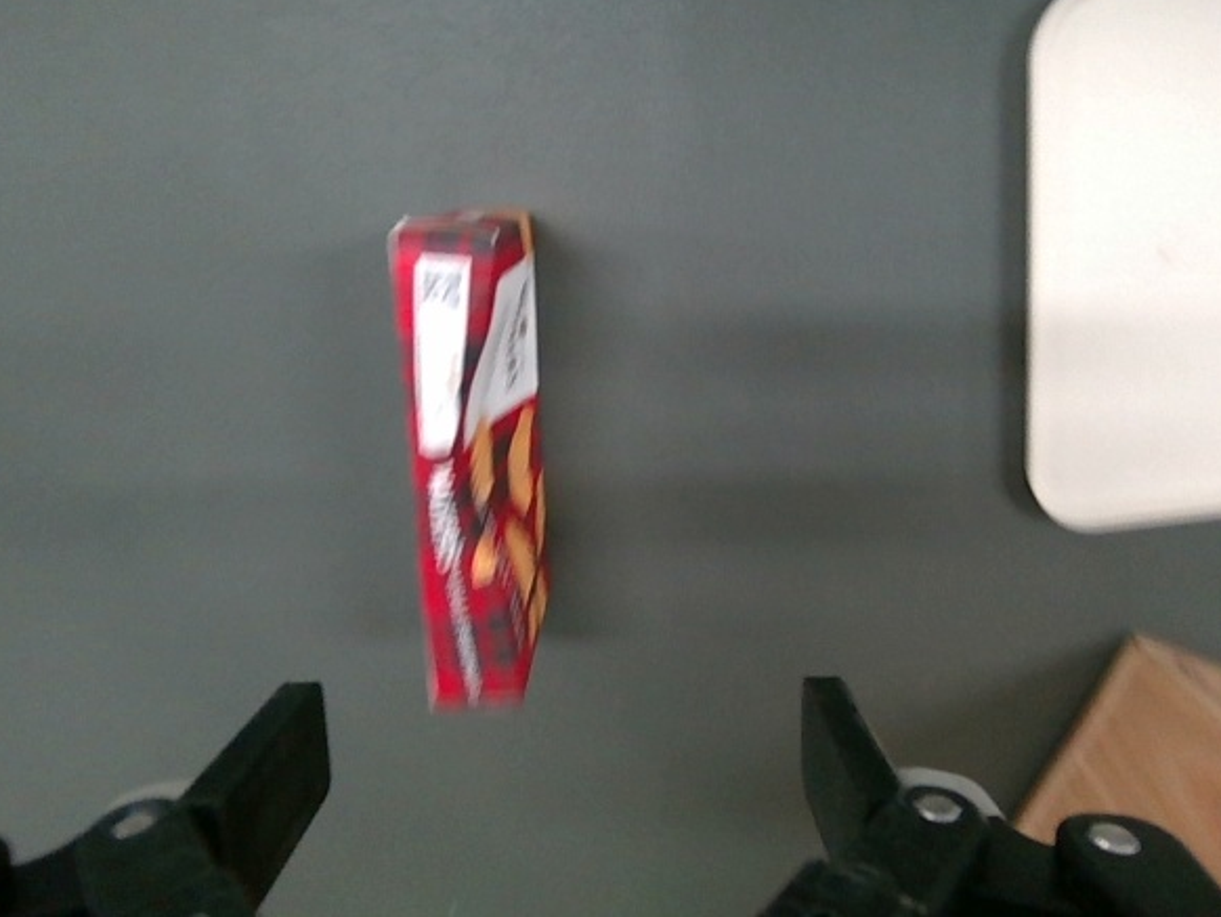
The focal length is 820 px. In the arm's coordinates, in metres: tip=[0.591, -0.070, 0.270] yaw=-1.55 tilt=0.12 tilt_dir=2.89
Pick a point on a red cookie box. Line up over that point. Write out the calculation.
Red cookie box: pixel (460, 265)
Spot straight below the gripper: (608, 380)
Gap right in the picture ≈ -0.051 m
Gap up in the picture ≈ 0.069 m
Picture right, in the arm's axes = (cos(yaw), sin(yaw)) = (cos(-1.55), sin(-1.55)) = (0.021, -1.000)
Picture up, in the arm's axes = (-sin(yaw), cos(yaw)) = (1.000, 0.021)
Move = gap right · picture right + gap up · picture up = -0.051 · (0.021, -1.000) + 0.069 · (1.000, 0.021) = (0.068, 0.052) m
New position = tip + move = (0.591, -0.070) + (0.068, 0.052) = (0.659, -0.018) m
Length of the move = √(0.068² + 0.052²) = 0.086 m
Lined up before the move (within 0.02 m)? 0.086 ≥ 0.02, so no
